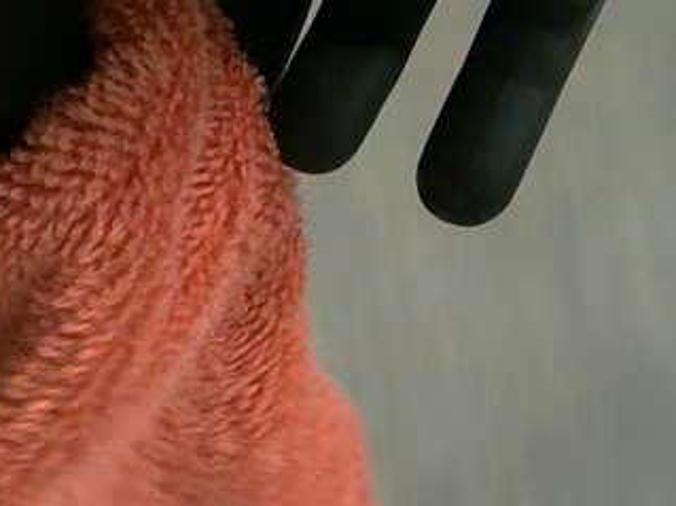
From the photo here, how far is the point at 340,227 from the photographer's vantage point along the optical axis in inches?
30.24

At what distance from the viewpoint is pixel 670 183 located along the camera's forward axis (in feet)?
2.286

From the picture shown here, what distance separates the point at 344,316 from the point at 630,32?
34.8 cm

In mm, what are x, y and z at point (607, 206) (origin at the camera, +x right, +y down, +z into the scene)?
(211, -38, 704)

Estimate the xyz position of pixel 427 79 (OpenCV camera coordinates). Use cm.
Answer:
(8.2, -16.3, 79.7)

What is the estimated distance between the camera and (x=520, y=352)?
682 mm

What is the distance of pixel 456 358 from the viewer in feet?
2.279

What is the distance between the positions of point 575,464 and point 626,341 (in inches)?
3.89

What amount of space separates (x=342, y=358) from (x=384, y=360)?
0.036 metres

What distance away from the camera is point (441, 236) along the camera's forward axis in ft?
2.410

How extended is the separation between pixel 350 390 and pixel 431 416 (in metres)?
0.068

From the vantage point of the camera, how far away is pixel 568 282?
0.691 m

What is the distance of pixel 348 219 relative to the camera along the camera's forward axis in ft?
2.518

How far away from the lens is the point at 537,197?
2.373ft

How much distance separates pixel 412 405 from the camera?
2.267ft

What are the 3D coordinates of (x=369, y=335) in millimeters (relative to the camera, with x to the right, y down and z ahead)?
(24, 69, 722)
